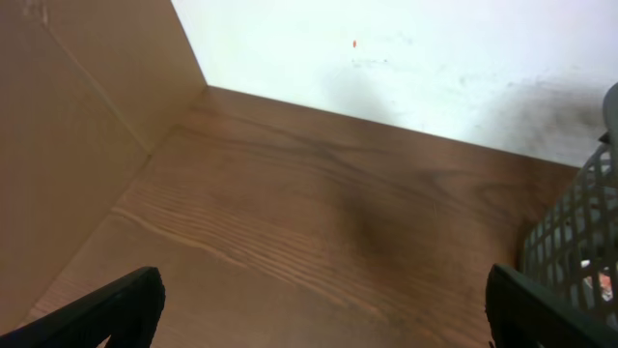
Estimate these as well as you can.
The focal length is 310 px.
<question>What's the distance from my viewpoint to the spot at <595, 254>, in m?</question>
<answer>0.26 meters</answer>
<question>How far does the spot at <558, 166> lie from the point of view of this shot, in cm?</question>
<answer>55 centimeters</answer>
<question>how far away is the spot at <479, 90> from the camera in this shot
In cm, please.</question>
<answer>50 centimeters</answer>
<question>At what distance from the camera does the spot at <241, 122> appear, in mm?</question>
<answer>667 millimeters</answer>
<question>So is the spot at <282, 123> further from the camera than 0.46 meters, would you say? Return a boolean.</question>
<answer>True</answer>
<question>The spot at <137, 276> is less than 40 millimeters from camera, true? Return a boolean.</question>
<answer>False</answer>
